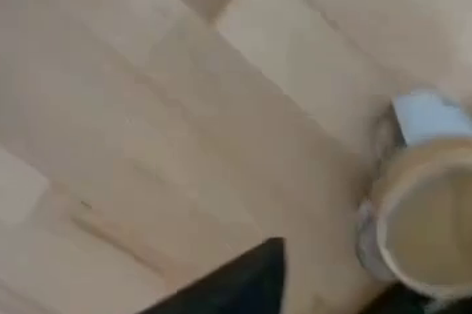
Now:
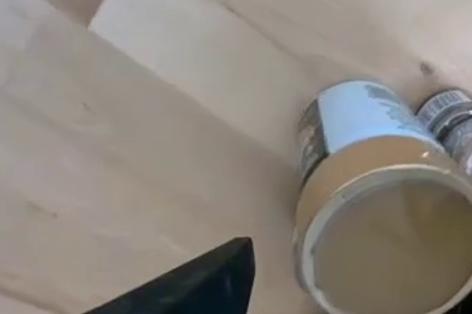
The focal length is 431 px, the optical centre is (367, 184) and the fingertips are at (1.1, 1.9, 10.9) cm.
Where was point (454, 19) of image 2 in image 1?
out of view
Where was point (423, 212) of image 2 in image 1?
out of view
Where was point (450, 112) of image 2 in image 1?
out of view
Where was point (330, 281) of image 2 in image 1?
[398, 247]
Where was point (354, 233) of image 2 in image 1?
[423, 206]
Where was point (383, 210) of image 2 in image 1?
[446, 195]
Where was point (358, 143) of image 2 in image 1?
[428, 136]
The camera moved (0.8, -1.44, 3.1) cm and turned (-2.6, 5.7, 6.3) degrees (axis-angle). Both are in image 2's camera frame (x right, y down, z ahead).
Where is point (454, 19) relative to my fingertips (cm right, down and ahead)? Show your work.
Same point in image 1: out of view, so can't triangulate
Depth ≈ 20.5 cm
Right of the camera = (x - centre x) · depth / focal length = (454 - 367) · 20.5 / 431 = 4.1 cm
Down from the camera = (y - centre y) · depth / focal length = (19 - 184) · 20.5 / 431 = -7.8 cm
From the fingertips = (right, down, depth) - fingertips = (4.1, -7.8, 20.5) - (1.1, 1.9, 10.9) = (3.0, -9.7, 9.6) cm
Between the fingers? no
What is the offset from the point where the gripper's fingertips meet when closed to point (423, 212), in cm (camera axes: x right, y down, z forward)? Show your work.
Same point in image 1: out of view, so can't triangulate
Depth ≈ 12.3 cm
Right of the camera = (x - centre x) · depth / focal length = (423 - 367) · 12.3 / 431 = 1.6 cm
Down from the camera = (y - centre y) · depth / focal length = (212 - 184) · 12.3 / 431 = 0.8 cm
From the fingertips = (right, down, depth) - fingertips = (1.6, 0.8, 12.3) - (1.1, 1.9, 10.9) = (0.5, -1.1, 1.4) cm
Between the fingers? no
